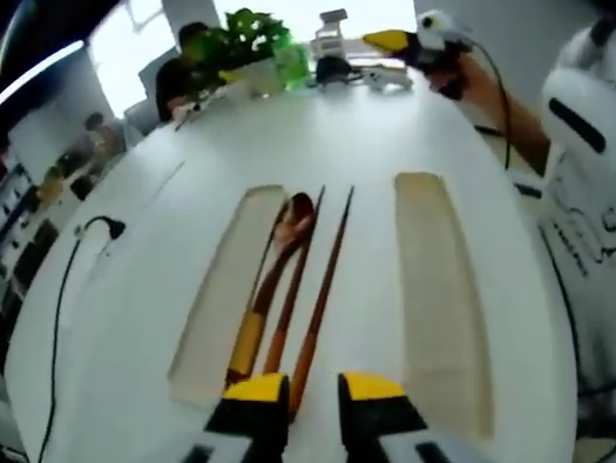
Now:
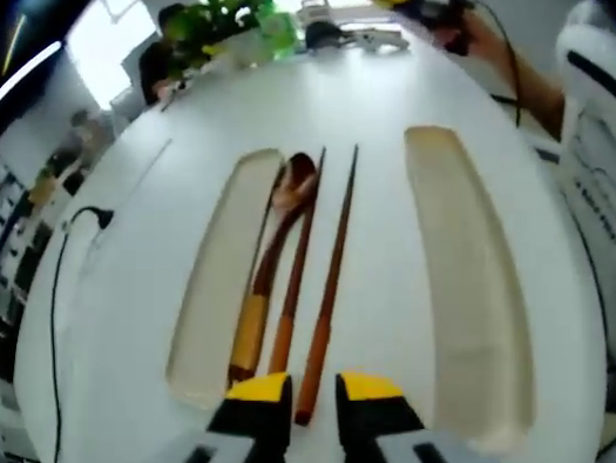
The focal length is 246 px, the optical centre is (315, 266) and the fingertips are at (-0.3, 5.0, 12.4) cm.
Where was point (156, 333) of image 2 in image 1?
[161, 340]
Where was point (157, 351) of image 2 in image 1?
[161, 358]
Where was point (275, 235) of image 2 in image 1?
[274, 264]
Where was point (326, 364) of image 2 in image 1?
[310, 374]
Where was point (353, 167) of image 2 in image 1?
[348, 207]
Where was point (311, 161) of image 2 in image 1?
[310, 201]
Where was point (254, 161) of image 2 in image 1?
[260, 195]
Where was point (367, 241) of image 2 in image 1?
[353, 273]
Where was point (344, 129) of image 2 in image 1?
[343, 170]
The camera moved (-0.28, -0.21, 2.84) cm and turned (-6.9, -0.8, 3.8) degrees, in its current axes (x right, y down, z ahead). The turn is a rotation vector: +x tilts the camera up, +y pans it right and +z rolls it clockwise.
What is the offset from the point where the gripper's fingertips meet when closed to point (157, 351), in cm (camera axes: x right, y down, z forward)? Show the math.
Match in image 1: (161, 358)
Lens distortion: large, but it mostly cancels out here
Without the rotation = (161, 358) rotated by (6.9, 0.8, -3.8) degrees = (177, 334)
Parallax in x = 177 - 157 = 20 px
Pixels from centre = 177 - 315 = -138 px
Depth = (focal length * move right - pixels from centre * move ahead) / parallax = (246 * (-0.28) - (-138) * 2.84) / 20 = (-68.88 - (-391.92)) / 20 = 323.04 / 20 = 16.2 cm
Right of the camera ≈ -13.0 cm
Down from the camera ≈ 7.0 cm
From the fingertips = (right, down, depth) - fingertips = (-13.0, 7.0, 16.2) - (-0.3, 5.0, 12.4) = (-12.7, 2.0, 3.8) cm
If I closed now, would that point be between the fingertips? no
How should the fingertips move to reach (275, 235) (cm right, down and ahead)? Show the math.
Match in image 1: (274, 264)
Lens distortion: small
Without the rotation = (274, 264) rotated by (6.9, 0.8, -3.8) degrees = (276, 237)
Parallax in y = 237 - 235 = 2 px, too small to triangulate
Depth by eye ≈ 17.6 cm
Right of the camera = (x - centre x) * depth / focal length = (275 - 315) * 17.6 / 246 = -2.9 cm
Down from the camera = (y - centre y) * depth / focal length = (235 - 266) * 17.6 / 246 = -2.2 cm
From the fingertips = (right, down, depth) - fingertips = (-2.9, -2.2, 17.6) - (-0.3, 5.0, 12.4) = (-2.6, -7.2, 5.2) cm
If I closed now, would that point be between the fingertips? no
